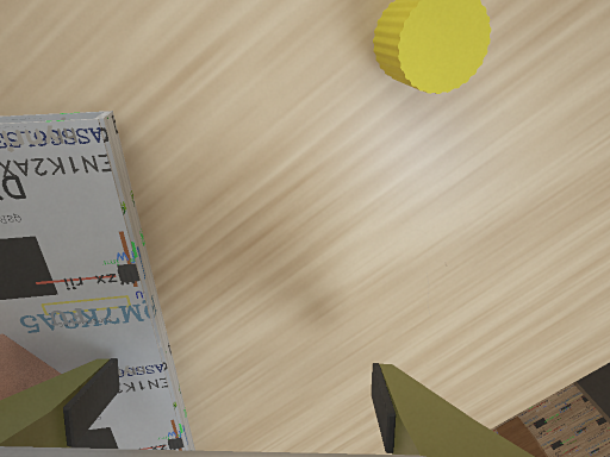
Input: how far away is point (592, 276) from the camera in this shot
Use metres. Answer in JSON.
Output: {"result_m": 0.158}
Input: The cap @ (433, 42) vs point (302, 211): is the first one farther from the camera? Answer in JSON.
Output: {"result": false}
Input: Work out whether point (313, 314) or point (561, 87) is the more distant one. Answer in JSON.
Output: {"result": "point (313, 314)"}
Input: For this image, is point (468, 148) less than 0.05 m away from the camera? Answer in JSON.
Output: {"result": false}
